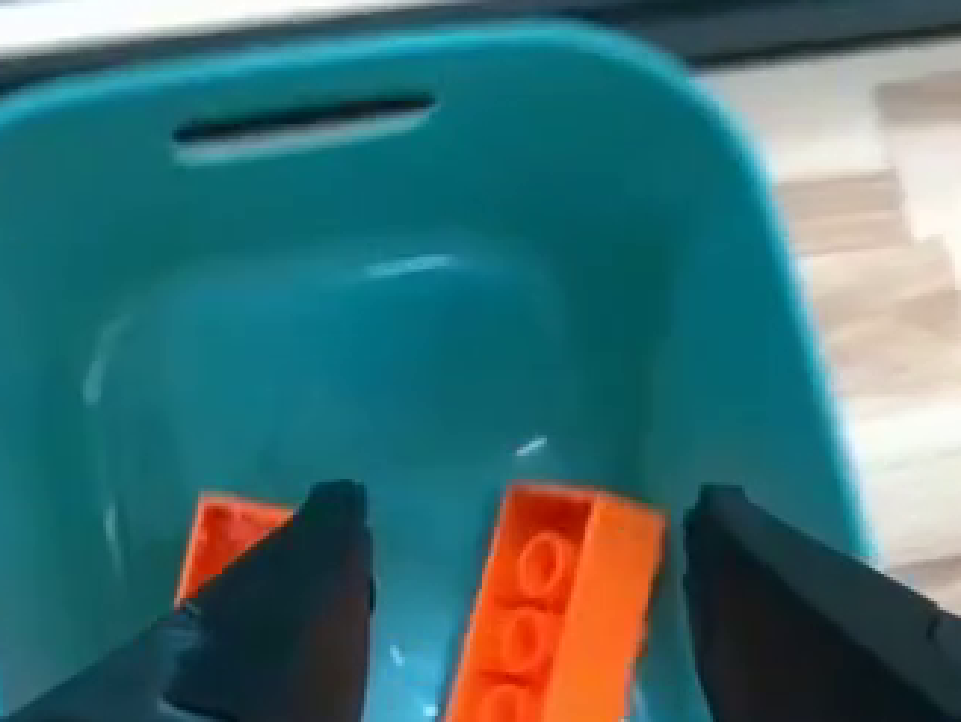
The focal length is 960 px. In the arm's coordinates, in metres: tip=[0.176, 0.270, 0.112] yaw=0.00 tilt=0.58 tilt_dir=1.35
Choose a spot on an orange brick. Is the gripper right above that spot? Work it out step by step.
Orange brick: at (542, 655)
Where the gripper would land: (419, 546)
Gap right in the picture ≈ 0.020 m
Gap up in the picture ≈ -0.022 m
Picture right, in the arm's axes = (cos(yaw), sin(yaw)) = (cos(0.00), sin(0.00)) = (1.000, 0.000)
Picture up, in the arm's axes = (-sin(yaw), cos(yaw)) = (0.000, 1.000)
Move = gap right × picture right + gap up × picture up = 0.020 × (1.000, 0.000) + (-0.022) × (0.000, 1.000) = (0.020, -0.022) m
Target = tip + move = (0.176, 0.270) + (0.020, -0.022) = (0.196, 0.248) m
Length of the move = √(0.020² + (-0.022)²) = 0.030 m
Lined up (within 0.02 m)? 0.030 ≥ 0.02, so no
